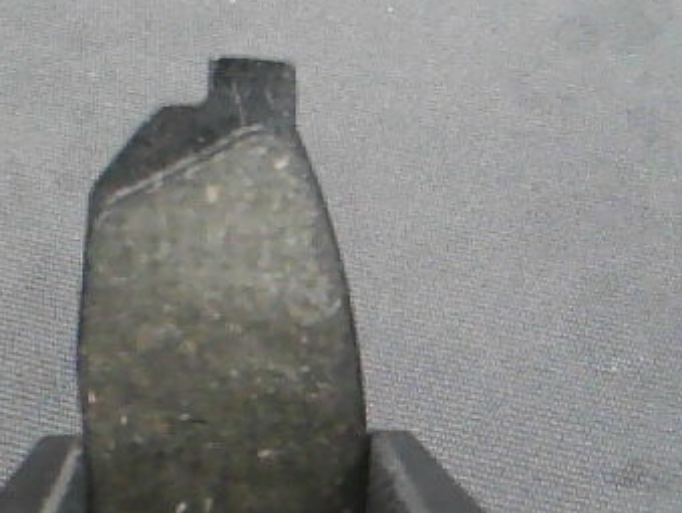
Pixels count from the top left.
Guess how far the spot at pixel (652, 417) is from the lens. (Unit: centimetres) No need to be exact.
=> 35 centimetres
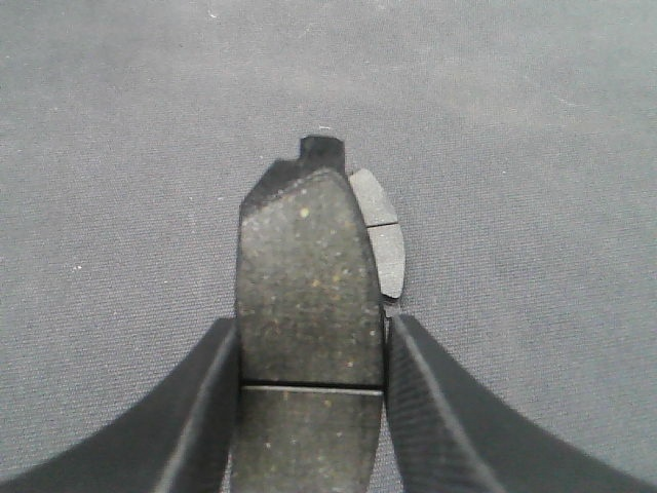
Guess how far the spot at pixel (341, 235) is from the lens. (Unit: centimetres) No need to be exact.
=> 11 centimetres
